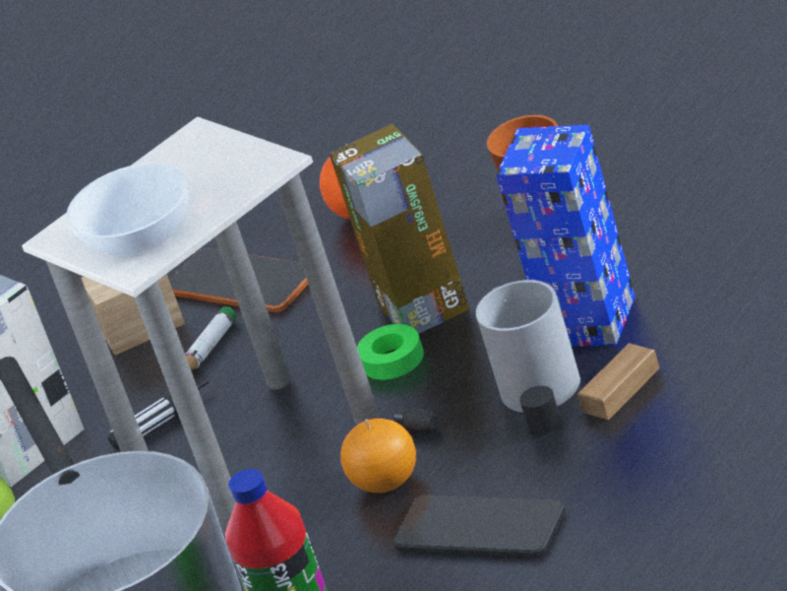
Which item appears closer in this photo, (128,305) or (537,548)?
(537,548)

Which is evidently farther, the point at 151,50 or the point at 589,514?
the point at 151,50

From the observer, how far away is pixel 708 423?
2.893 metres

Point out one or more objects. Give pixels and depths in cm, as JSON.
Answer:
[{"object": "cylinder", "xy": [540, 410], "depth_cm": 292.7}, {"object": "box", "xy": [399, 229], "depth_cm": 306.0}]

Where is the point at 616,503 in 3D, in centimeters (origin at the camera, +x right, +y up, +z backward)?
(19.5, -18.2, -283.5)

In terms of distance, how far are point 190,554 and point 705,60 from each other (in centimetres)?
92.8

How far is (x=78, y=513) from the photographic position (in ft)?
9.562

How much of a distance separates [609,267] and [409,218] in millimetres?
197

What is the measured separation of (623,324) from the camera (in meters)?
3.043

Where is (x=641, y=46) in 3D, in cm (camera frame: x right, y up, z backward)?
(26.4, 26.4, -344.5)

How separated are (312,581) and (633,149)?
0.731 m

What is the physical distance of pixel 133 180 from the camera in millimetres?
2857

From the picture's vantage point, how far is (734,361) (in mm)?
2957

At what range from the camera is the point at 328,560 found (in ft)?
9.435

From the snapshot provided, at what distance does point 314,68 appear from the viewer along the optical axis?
141.30 inches

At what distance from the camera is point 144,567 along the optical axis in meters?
2.931

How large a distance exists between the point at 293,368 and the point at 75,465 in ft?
1.028
